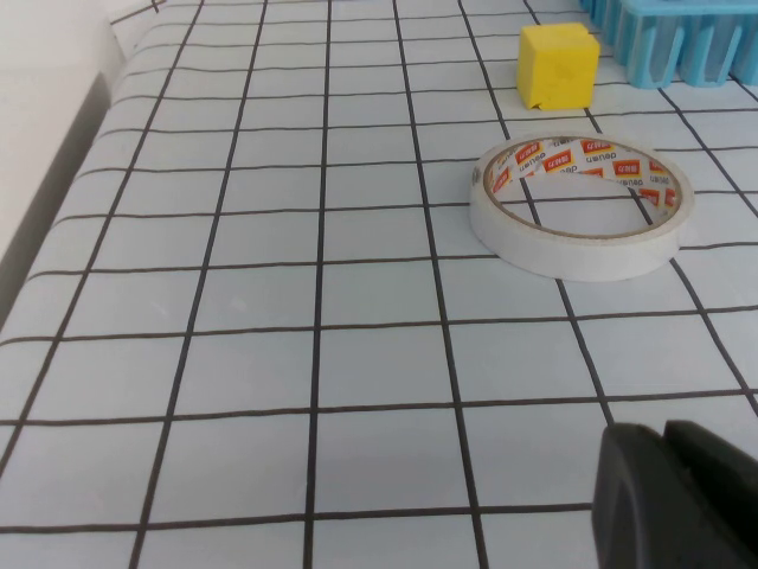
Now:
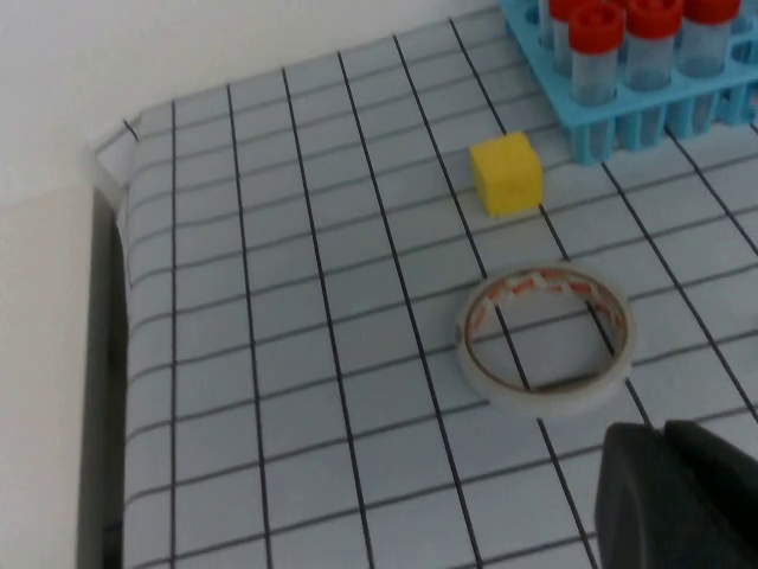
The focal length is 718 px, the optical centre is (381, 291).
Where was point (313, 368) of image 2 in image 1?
[292, 199]
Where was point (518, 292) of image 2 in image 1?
[550, 169]
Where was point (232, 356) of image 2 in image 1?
[200, 174]
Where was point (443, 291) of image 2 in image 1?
[462, 159]
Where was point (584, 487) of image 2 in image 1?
[604, 347]
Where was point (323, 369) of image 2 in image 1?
[305, 202]
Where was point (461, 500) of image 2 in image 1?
[445, 338]
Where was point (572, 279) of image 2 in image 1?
[620, 155]
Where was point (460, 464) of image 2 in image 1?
[449, 306]
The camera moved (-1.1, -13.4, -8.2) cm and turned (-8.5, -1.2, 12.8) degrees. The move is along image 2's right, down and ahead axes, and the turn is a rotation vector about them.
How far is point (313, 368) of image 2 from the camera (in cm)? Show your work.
Same point in image 1: (292, 199)
Lens distortion: small
With the camera's turn undone = (292, 199) rotated by (8.5, 1.2, -12.8) degrees = (274, 110)
Parallax in y = 110 − 368 = -258 px
Pixels from centre = 110 − 291 = -181 px
Depth = (focal length × move down − pixels from centre × move ahead) / parallax = (718 × (-13.4) − (-181) × (-8.2)) / (-258) = (-9621.2 − 1484.2) / (-258) = -11105.4 / (-258) = 43.0 cm
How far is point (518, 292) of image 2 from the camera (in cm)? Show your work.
Same point in image 1: (550, 169)
Lens distortion: small
With the camera's turn undone = (550, 169) rotated by (8.5, 1.2, -12.8) degrees = (528, 17)
Parallax in y = 17 − 292 = -275 px
Pixels from centre = 17 − 291 = -274 px
Depth = (focal length × move down − pixels from centre × move ahead) / parallax = (718 × (-13.4) − (-274) × (-8.2)) / (-275) = (-9621.2 − 2246.8) / (-275) = -11868 / (-275) = 43.2 cm
